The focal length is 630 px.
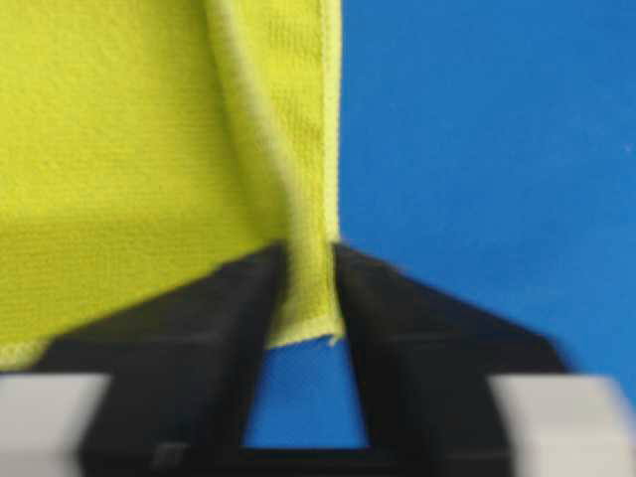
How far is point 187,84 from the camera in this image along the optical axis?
18.3 cm

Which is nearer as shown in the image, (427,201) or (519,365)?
(519,365)

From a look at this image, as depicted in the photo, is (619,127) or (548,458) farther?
(619,127)

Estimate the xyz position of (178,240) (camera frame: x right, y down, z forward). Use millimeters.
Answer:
(-35, 2, 175)

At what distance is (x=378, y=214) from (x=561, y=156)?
69 millimetres

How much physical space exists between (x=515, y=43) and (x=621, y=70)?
1.64 inches

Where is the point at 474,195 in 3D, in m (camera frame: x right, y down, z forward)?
(0.054, -0.013, 0.202)

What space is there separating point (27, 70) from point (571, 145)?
0.171m

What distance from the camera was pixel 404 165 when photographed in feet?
0.649

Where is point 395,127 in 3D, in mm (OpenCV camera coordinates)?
(28, -33, 198)

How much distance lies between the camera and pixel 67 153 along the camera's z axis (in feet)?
0.563

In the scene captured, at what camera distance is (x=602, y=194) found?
214 millimetres

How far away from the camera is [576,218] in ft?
0.691

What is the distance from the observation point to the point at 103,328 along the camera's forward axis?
4.03 inches

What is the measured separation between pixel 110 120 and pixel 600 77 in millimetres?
163

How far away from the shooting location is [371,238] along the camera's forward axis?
0.193 m

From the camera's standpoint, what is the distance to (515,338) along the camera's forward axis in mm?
101

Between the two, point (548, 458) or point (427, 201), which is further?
point (427, 201)

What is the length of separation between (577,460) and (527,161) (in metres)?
0.141

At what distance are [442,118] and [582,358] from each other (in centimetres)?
12.5

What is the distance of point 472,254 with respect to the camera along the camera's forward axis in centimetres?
20.0
